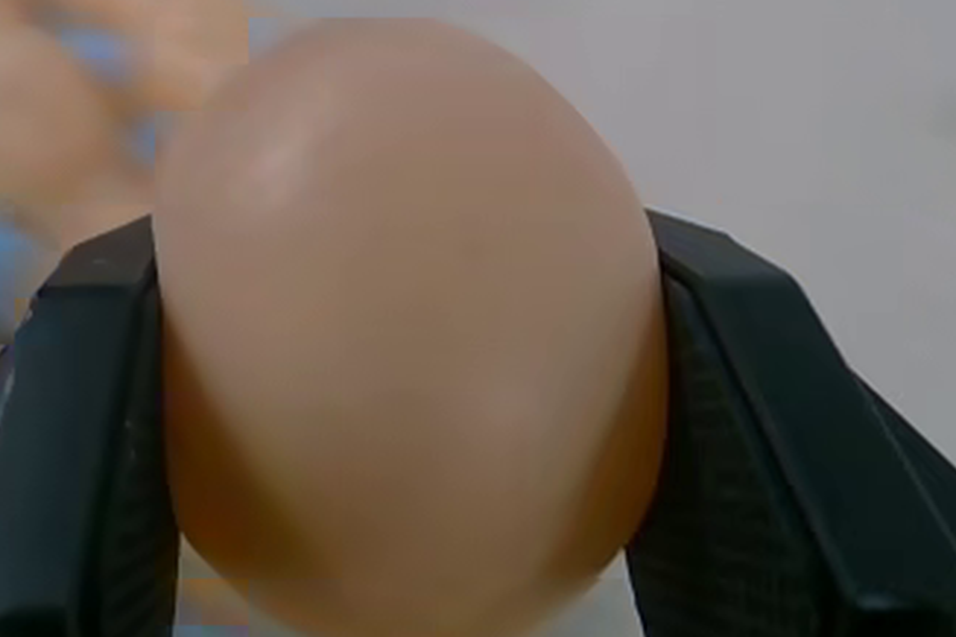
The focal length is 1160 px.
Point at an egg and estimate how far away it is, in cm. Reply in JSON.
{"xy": [416, 355], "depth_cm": 7.2}
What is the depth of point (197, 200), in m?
0.080
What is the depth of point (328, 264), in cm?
7.4
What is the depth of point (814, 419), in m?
0.065
